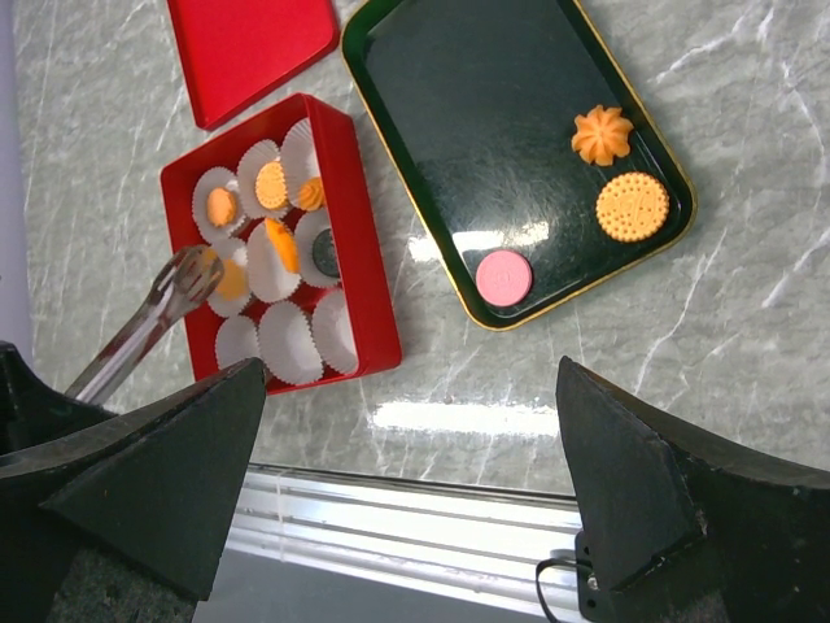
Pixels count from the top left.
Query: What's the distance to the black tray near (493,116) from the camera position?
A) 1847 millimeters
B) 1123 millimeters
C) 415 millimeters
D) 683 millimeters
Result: C
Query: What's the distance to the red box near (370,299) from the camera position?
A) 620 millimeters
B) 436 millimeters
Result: B
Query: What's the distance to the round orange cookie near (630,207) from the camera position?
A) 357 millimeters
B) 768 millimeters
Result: A
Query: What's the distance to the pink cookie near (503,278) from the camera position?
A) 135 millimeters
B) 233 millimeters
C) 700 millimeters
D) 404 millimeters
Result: D
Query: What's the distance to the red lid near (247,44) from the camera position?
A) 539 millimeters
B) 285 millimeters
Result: A
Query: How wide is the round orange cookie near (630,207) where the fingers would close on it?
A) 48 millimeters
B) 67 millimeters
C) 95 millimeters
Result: A
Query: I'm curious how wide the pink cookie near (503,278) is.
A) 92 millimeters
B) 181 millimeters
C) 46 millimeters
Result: C
